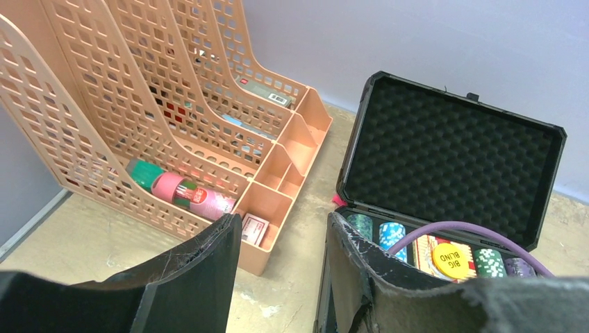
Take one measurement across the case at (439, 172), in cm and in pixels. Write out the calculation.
Actual size ≈ 33.6 cm
Endpoints: (348, 148), (547, 202)
Size in the image = √((547 − 348)² + (202 − 148)²) = 206 px
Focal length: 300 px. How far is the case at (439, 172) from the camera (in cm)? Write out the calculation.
Distance = focal length × actual size / size in the image = 300 × 33.6 / 206 = 48.9 cm
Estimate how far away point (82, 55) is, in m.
0.34
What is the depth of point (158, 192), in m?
0.41
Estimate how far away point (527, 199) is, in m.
0.49
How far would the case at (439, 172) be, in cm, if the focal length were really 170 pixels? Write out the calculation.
Distance = focal length × actual size / size in the image = 170 × 33.6 / 206 = 27.7 cm
